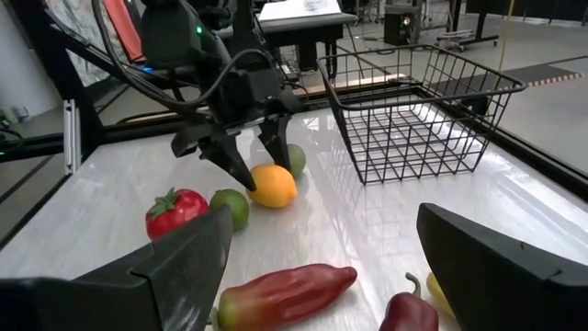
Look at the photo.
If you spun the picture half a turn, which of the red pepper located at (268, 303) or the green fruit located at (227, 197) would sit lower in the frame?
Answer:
The green fruit.
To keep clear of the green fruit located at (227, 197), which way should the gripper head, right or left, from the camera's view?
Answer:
Right.
